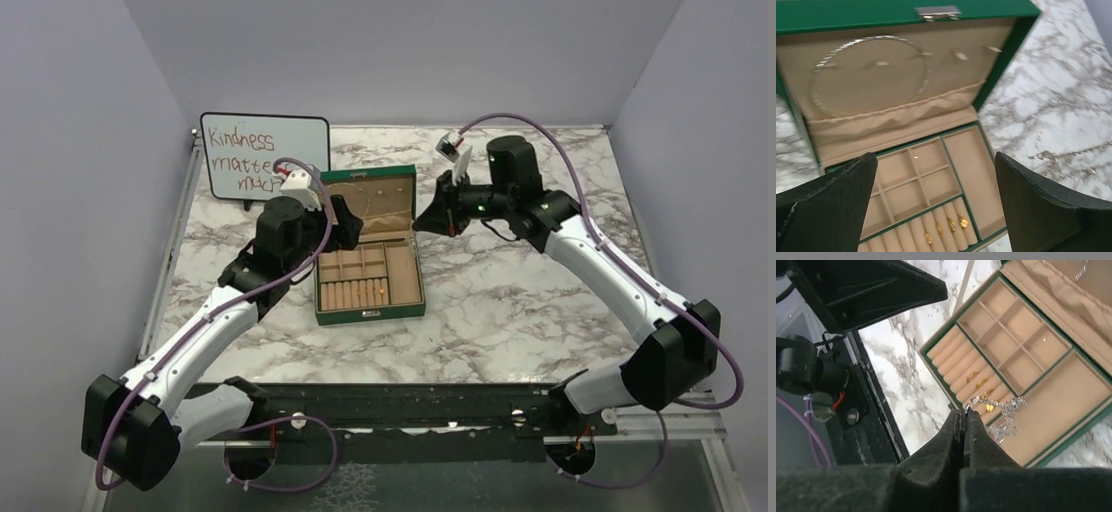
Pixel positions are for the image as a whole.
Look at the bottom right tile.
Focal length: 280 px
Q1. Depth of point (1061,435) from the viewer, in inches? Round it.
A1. It's roughly 12 in from the lens.

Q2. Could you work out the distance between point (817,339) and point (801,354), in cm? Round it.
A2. Approximately 20 cm.

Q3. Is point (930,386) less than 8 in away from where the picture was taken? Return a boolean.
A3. False

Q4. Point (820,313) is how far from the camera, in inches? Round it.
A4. That's 8 in.

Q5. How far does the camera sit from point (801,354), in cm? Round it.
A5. Estimated at 48 cm.

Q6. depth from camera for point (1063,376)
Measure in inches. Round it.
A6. Approximately 12 in.

